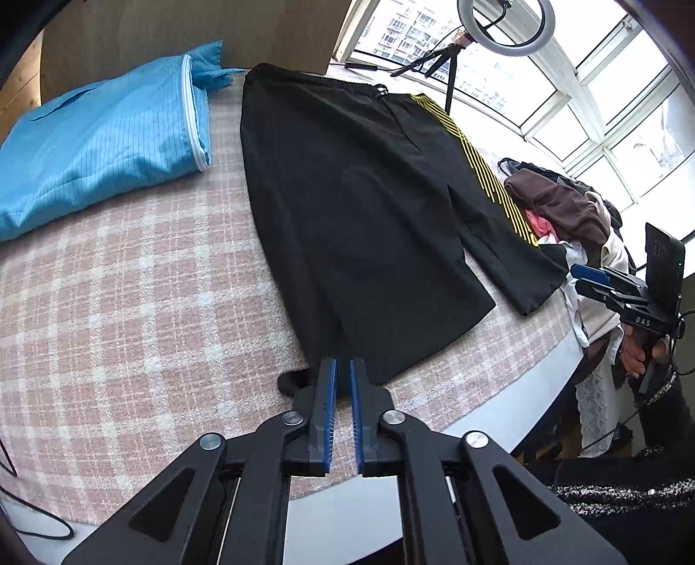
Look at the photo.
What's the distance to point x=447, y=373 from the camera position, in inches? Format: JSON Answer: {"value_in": 9.5}
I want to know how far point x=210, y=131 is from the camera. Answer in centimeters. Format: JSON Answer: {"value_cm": 24.5}
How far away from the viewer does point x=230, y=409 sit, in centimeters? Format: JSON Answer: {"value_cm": 16.5}
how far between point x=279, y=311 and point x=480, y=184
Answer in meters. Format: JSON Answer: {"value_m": 0.387}
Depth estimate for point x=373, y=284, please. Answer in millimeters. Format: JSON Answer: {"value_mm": 237}
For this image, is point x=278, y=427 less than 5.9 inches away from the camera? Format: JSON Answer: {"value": true}
